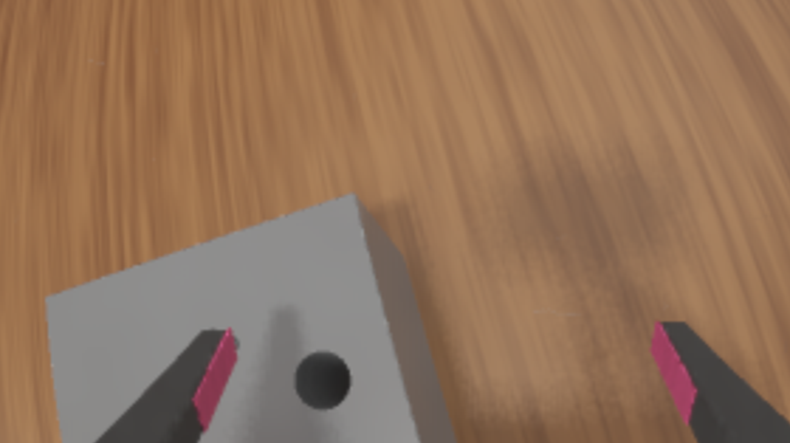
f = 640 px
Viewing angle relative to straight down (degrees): 22
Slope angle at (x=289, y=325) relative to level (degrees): 0
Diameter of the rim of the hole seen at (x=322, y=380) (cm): 1.7
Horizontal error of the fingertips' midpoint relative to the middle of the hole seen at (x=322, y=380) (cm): 3.9
